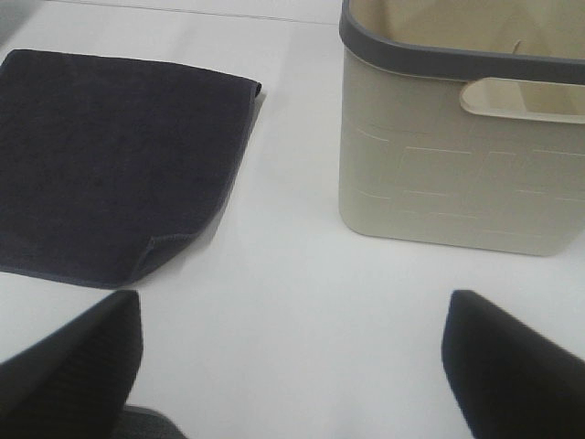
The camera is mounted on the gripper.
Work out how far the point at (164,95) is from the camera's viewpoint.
approx. 22.5 inches
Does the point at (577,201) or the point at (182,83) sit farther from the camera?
the point at (182,83)
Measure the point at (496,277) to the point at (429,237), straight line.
approx. 2.7 inches
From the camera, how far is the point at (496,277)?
approx. 16.3 inches
